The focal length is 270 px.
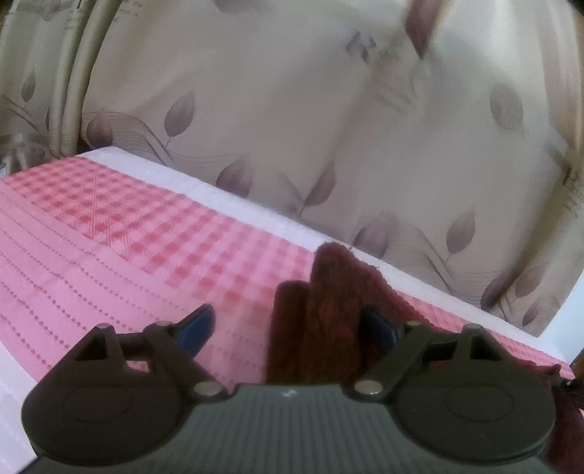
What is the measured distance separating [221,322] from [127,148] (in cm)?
35.9

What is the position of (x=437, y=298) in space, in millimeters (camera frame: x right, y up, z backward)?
(237, -85, -385)

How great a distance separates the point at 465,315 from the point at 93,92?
0.715 metres

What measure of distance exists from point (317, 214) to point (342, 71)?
0.207 meters

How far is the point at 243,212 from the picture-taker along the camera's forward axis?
14.29 inches

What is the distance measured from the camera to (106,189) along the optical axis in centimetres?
28.1

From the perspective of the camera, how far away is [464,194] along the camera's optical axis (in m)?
0.360

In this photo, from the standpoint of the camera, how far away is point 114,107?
34.0 centimetres

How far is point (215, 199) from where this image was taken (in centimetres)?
36.4

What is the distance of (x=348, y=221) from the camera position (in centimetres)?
39.8

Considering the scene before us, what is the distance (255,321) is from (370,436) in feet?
0.580

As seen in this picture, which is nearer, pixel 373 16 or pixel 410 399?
pixel 410 399

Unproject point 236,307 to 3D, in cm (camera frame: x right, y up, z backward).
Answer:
(-4.3, -5.2, -21.9)

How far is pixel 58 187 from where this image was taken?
240 mm

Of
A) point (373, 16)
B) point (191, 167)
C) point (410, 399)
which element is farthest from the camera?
point (191, 167)

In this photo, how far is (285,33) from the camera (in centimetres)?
29.0

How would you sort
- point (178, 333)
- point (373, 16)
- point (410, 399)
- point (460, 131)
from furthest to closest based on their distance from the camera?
point (460, 131) > point (373, 16) > point (178, 333) > point (410, 399)

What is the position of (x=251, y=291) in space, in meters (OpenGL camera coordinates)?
(-0.034, -0.042, -0.244)

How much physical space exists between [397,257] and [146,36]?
0.536 metres

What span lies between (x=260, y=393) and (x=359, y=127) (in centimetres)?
34.6

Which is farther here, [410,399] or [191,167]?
[191,167]

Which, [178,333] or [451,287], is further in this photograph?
[451,287]

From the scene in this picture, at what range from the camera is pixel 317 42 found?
0.958ft
